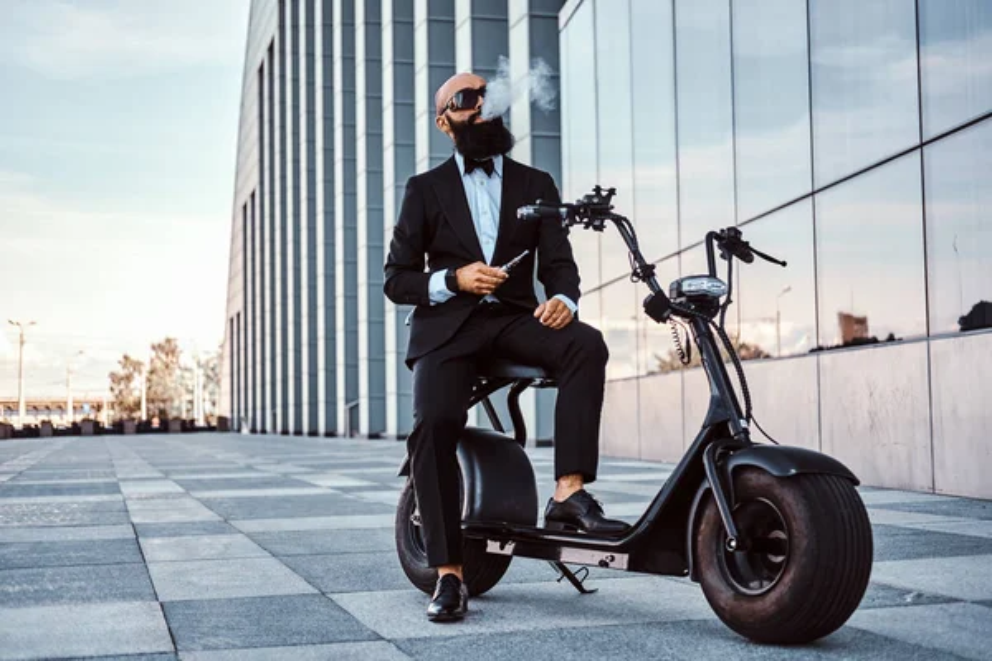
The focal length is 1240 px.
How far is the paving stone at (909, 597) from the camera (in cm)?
447.7
